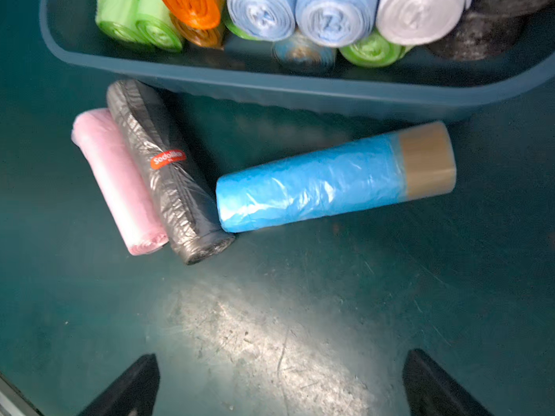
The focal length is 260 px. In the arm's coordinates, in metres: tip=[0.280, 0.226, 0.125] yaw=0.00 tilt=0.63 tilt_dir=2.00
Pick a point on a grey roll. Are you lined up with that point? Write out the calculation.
Grey roll: at (177, 185)
Spot straight below the gripper: (318, 313)
Gap right in the image ≈ -0.099 m
Gap up in the image ≈ 0.090 m
Image right, in the arm's axes = (cos(yaw), sin(yaw)) = (cos(0.00), sin(0.00)) = (1.000, 0.000)
Image up, in the arm's axes = (-sin(yaw), cos(yaw)) = (0.000, 1.000)
Move = gap right · image right + gap up · image up = -0.099 · (1.000, 0.000) + 0.090 · (0.000, 1.000) = (-0.099, 0.090) m
Goal = tip + move = (0.280, 0.226) + (-0.099, 0.090) = (0.181, 0.316) m
Distance to move = √((-0.099)² + 0.090²) = 0.134 m
Lined up (within 0.02 m)? 0.134 ≥ 0.02, so no
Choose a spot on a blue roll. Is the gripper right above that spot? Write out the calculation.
Blue roll: at (263, 18)
Spot straight below the gripper: (318, 313)
Gap right in the image ≈ -0.023 m
Gap up in the image ≈ 0.177 m
Image right, in the arm's axes = (cos(yaw), sin(yaw)) = (cos(0.00), sin(0.00)) = (1.000, 0.000)
Image up, in the arm's axes = (-sin(yaw), cos(yaw)) = (0.000, 1.000)
Move = gap right · image right + gap up · image up = -0.023 · (1.000, 0.000) + 0.177 · (0.000, 1.000) = (-0.023, 0.177) m
Goal = tip + move = (0.280, 0.226) + (-0.023, 0.177) = (0.257, 0.403) m
Distance to move = √((-0.023)² + 0.177²) = 0.178 m
Lined up (within 0.02 m)? 0.178 ≥ 0.02, so no
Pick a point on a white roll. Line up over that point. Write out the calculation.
White roll: at (412, 22)
Spot straight below the gripper: (318, 313)
Gap right in the image ≈ 0.061 m
Gap up in the image ≈ 0.161 m
Image right, in the arm's axes = (cos(yaw), sin(yaw)) = (cos(0.00), sin(0.00)) = (1.000, 0.000)
Image up, in the arm's axes = (-sin(yaw), cos(yaw)) = (0.000, 1.000)
Move = gap right · image right + gap up · image up = 0.061 · (1.000, 0.000) + 0.161 · (0.000, 1.000) = (0.061, 0.161) m
Goal = tip + move = (0.280, 0.226) + (0.061, 0.161) = (0.341, 0.387) m
Distance to move = √(0.061² + 0.161²) = 0.172 m
Already lined up (within 0.02 m)? 0.172 ≥ 0.02, so no
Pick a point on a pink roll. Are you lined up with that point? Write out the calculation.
Pink roll: at (96, 136)
Spot straight below the gripper: (318, 313)
Gap right in the image ≈ -0.187 m
Gap up in the image ≈ 0.138 m
Image right, in the arm's axes = (cos(yaw), sin(yaw)) = (cos(0.00), sin(0.00)) = (1.000, 0.000)
Image up, in the arm's axes = (-sin(yaw), cos(yaw)) = (0.000, 1.000)
Move = gap right · image right + gap up · image up = -0.187 · (1.000, 0.000) + 0.138 · (0.000, 1.000) = (-0.187, 0.138) m
Goal = tip + move = (0.280, 0.226) + (-0.187, 0.138) = (0.093, 0.364) m
Distance to move = √((-0.187)² + 0.138²) = 0.232 m
Lined up (within 0.02 m)? 0.232 ≥ 0.02, so no
